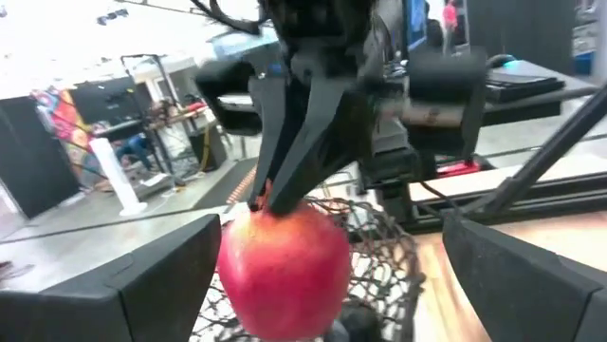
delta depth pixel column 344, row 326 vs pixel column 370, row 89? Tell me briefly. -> Approximately 0.102 meters.
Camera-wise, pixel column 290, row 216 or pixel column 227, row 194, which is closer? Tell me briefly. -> Pixel column 290, row 216 is closest.
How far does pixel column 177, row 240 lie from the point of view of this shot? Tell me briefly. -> That's 0.082 meters.
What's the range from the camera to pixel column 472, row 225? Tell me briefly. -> 0.094 meters from the camera.
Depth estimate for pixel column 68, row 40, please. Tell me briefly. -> Pixel column 68, row 40 sits about 4.174 meters away.
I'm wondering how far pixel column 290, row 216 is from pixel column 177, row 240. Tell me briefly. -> About 0.080 meters, straight-line.
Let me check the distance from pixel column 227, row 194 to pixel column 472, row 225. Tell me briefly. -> It's about 3.261 meters.
